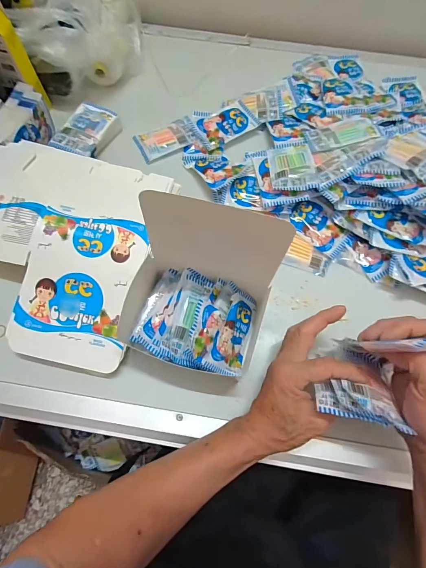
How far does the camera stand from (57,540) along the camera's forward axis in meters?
0.276

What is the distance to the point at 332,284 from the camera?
0.445 metres

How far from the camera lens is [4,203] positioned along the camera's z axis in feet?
1.358

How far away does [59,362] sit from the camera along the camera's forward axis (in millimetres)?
379

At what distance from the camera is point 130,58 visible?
1.855 ft

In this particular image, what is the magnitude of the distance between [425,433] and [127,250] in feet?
1.173

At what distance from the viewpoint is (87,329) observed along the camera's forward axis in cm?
38.8

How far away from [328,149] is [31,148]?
0.417 metres

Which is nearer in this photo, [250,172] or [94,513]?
[94,513]

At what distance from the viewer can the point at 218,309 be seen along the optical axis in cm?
37.9

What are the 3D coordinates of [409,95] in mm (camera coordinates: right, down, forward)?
(346, -331, 568)

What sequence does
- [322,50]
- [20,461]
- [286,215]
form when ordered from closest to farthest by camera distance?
[286,215] → [322,50] → [20,461]

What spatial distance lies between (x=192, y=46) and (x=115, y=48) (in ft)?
0.579

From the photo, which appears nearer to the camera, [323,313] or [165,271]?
[323,313]

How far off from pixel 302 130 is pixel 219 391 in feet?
1.371

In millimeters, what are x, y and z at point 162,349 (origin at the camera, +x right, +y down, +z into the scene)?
(-59, 76, 376)

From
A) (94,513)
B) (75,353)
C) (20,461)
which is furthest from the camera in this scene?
(20,461)

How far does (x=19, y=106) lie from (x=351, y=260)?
527mm

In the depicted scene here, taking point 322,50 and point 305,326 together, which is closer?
point 305,326

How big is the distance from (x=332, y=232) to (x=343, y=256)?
3.8 cm

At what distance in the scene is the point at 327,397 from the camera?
30.9 centimetres

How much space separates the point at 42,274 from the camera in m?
0.395

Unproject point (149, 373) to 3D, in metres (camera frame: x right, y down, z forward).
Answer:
(-0.081, 0.113, 0.411)
